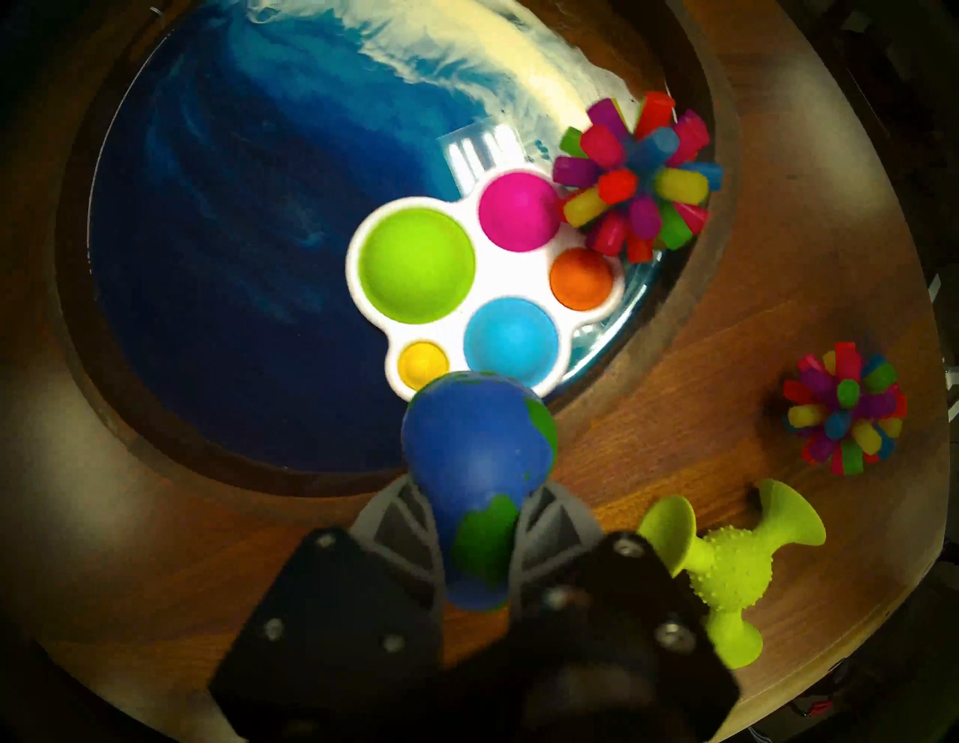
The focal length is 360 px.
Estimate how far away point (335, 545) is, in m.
0.07
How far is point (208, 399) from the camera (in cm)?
19.3
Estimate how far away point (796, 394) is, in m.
0.18
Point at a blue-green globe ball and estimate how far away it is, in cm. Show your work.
Pixel: (477, 456)
Endpoints: (430, 503), (552, 465)
Apparent span = √((552 − 430)² + (503 − 465)²) = 128 px
Physical span ≈ 3.7 cm
Distance = focal length × physical span ÷ apparent span = 360 × 3.7 ÷ 128 = 10.4 cm
